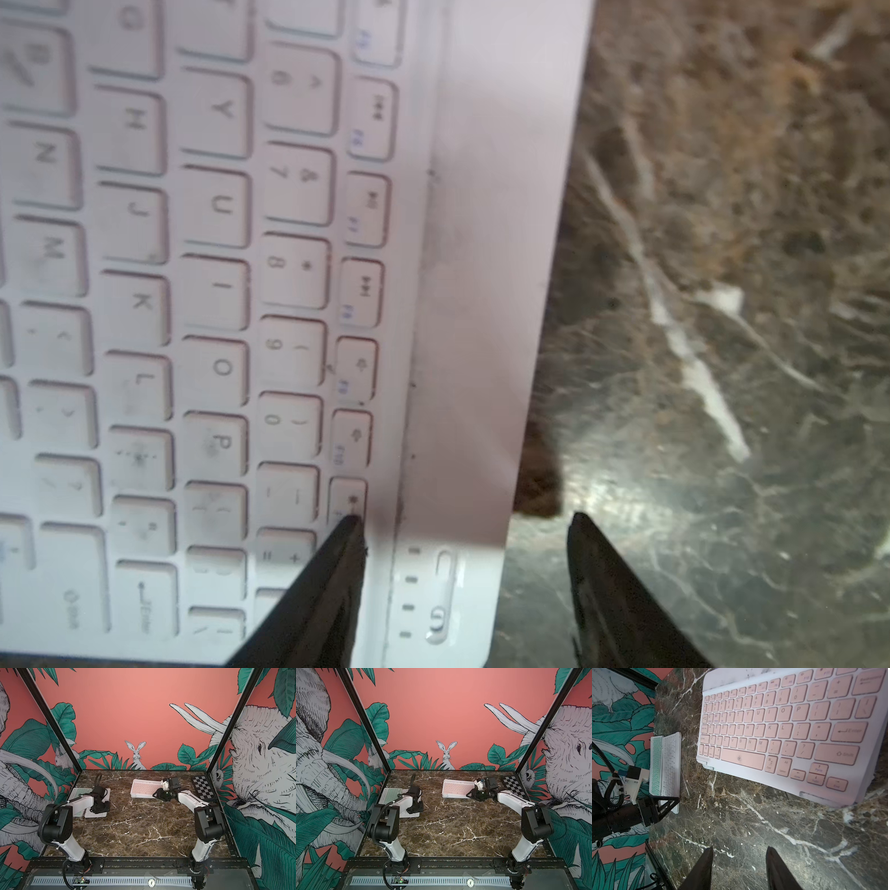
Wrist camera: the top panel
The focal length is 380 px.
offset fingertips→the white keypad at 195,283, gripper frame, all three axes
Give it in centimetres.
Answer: left 5.5, up 5.9 and forward 1.1
